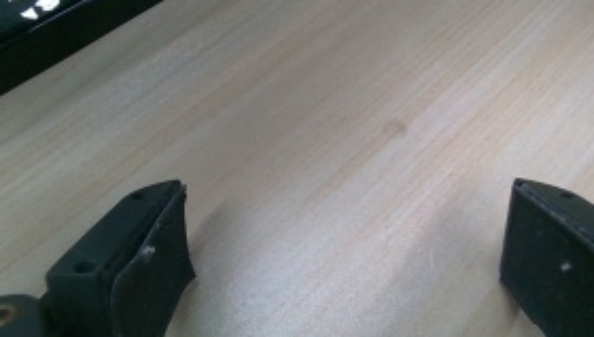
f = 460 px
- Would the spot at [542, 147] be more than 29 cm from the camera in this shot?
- No.
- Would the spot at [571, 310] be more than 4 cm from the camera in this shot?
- Yes.
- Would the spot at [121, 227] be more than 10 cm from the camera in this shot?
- No.
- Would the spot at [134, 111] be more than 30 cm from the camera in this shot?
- No.
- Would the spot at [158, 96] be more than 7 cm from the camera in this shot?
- Yes.
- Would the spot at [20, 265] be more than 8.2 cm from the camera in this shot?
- Yes.
